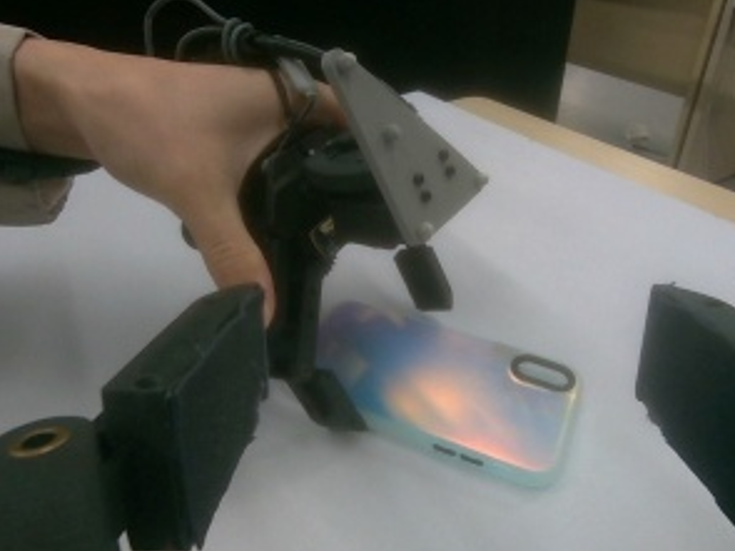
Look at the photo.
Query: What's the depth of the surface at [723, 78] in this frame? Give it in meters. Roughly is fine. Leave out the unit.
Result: 1.48
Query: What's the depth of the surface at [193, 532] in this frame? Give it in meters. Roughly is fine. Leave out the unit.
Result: 0.07
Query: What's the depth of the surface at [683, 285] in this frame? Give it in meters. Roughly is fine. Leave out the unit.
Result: 0.34
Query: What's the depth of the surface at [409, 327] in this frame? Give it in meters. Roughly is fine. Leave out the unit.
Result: 0.31
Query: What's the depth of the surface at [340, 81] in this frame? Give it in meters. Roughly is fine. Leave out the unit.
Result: 0.17
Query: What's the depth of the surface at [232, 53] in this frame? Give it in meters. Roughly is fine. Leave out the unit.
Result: 0.23
